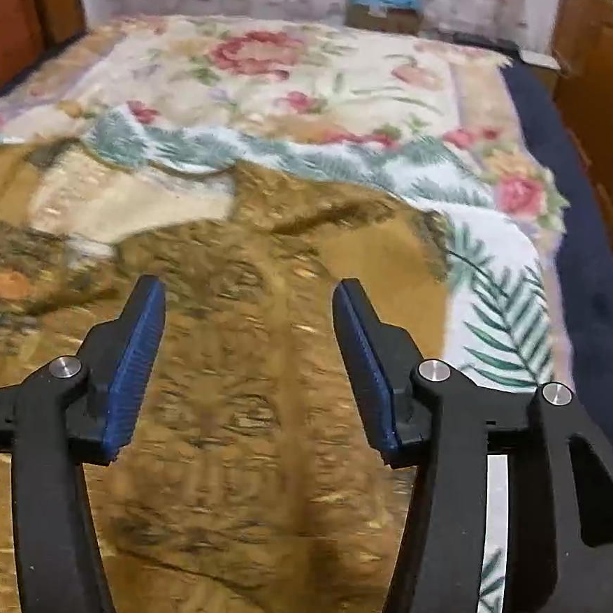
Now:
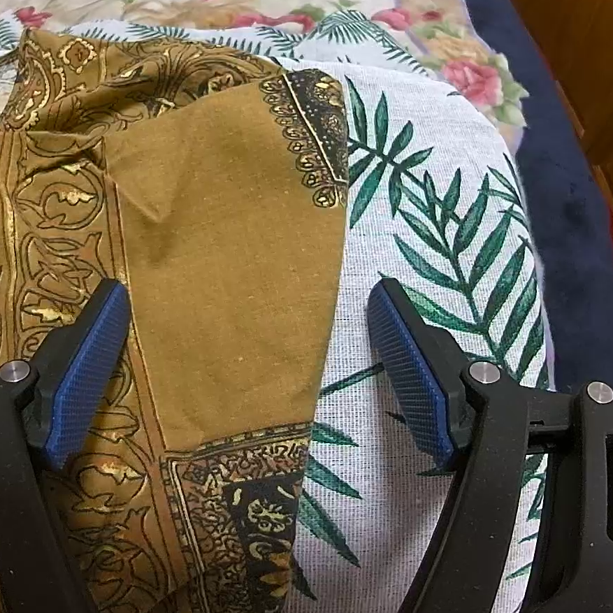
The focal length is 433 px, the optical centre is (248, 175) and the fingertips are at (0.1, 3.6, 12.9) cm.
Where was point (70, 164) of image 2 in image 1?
[300, 255]
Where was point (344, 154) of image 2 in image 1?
[447, 259]
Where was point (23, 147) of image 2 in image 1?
[271, 242]
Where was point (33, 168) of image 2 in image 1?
[278, 255]
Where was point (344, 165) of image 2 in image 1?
[448, 264]
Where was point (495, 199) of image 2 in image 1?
[529, 286]
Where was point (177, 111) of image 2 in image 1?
[360, 231]
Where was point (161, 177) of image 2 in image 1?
[357, 266]
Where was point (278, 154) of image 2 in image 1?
[417, 259]
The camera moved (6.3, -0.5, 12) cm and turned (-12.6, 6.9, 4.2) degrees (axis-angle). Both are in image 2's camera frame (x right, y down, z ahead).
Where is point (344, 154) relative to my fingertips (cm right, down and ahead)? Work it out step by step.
Same point in image 1: (447, 259)
Lens distortion: too large to triangulate
Depth by eye ≈ 13.9 cm
Right of the camera = (x - centre x) * depth / focal length = (344 - 248) * 13.9 / 433 = 3.1 cm
Down from the camera = (y - centre y) * depth / focal length = (154 - 175) * 13.9 / 433 = -0.7 cm
From the fingertips = (right, down, depth) - fingertips = (3.1, -0.7, 13.9) - (0.1, 3.6, 12.9) = (3.0, -4.3, 1.0) cm
Between the fingers? no
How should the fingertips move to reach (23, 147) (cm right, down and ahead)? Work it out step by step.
Same point in image 1: (271, 242)
Lens distortion: too large to triangulate
Depth by eye ≈ 13.9 cm
Right of the camera ≈ -8.0 cm
Down from the camera ≈ -1.0 cm
From the fingertips = (right, down, depth) - fingertips = (-8.0, -1.0, 13.9) - (0.1, 3.6, 12.9) = (-8.1, -4.6, 1.0) cm
Between the fingers? no
